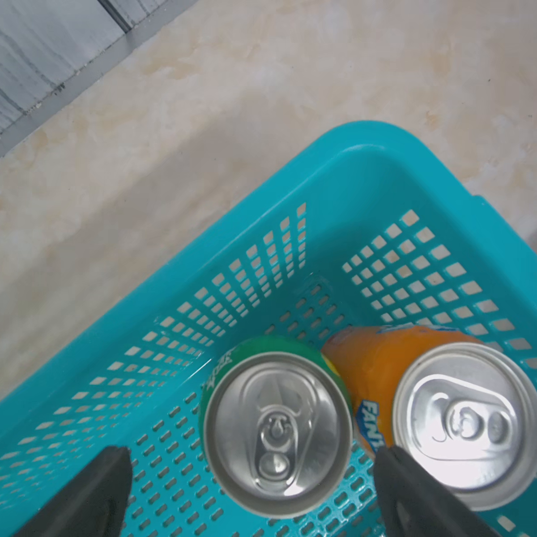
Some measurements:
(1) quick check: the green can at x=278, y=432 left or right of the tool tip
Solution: Right
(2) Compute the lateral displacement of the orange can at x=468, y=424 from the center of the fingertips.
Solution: 7.7 cm to the right
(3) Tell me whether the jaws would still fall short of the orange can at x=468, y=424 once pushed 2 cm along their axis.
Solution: No
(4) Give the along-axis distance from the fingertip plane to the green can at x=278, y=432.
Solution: Roughly 1.0 cm
